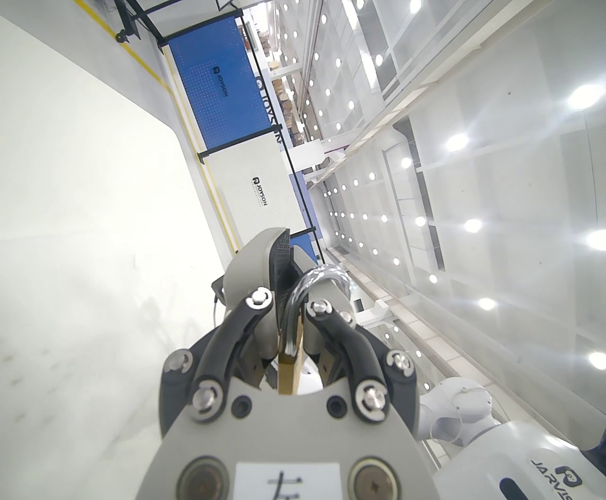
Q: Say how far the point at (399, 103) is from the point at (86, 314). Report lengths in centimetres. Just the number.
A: 809.2
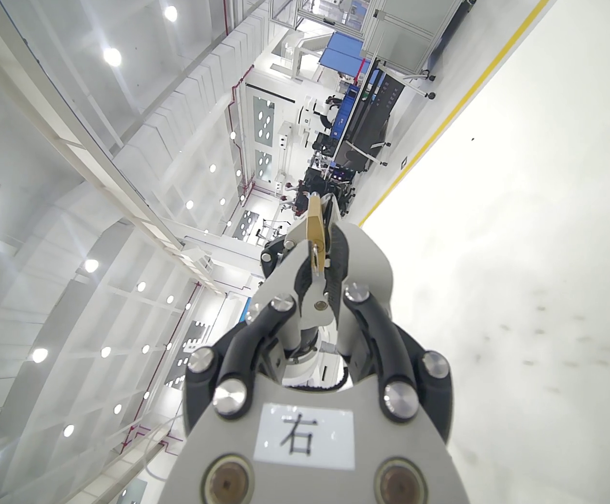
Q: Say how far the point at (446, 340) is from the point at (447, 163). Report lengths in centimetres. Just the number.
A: 25.7
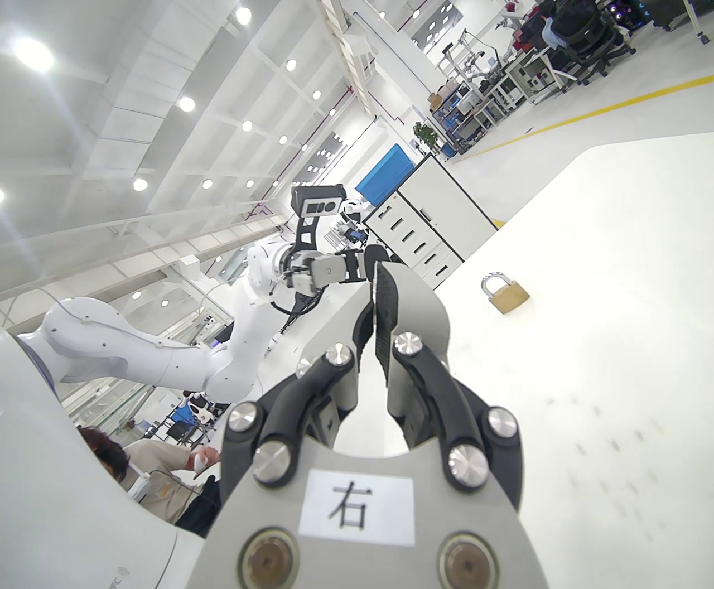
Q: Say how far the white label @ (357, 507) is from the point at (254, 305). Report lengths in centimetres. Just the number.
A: 50.9
